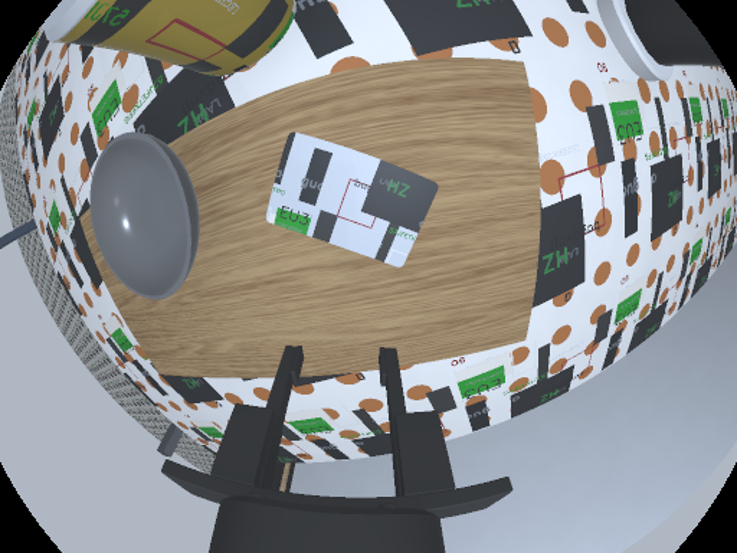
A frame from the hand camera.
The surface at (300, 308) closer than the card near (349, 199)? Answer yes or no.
no

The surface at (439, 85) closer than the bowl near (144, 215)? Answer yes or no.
yes

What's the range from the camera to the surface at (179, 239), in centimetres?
About 14.2 cm.

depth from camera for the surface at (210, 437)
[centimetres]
28.8 cm, roughly.

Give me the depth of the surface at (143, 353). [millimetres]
The surface at (143, 353) sits about 209 mm away.

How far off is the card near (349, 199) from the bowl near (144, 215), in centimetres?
roughly 15.2 cm

